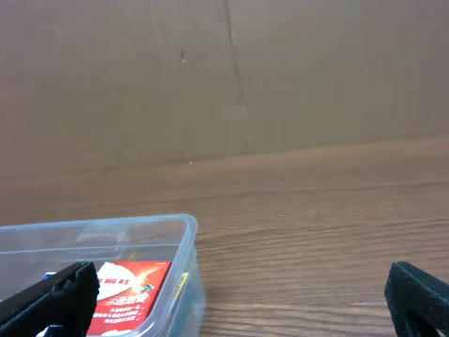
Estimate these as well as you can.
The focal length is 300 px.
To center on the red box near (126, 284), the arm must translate left.
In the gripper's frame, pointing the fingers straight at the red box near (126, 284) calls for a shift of 0.099 m to the left and 0.134 m down.
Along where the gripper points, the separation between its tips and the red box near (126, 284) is 0.128 m.
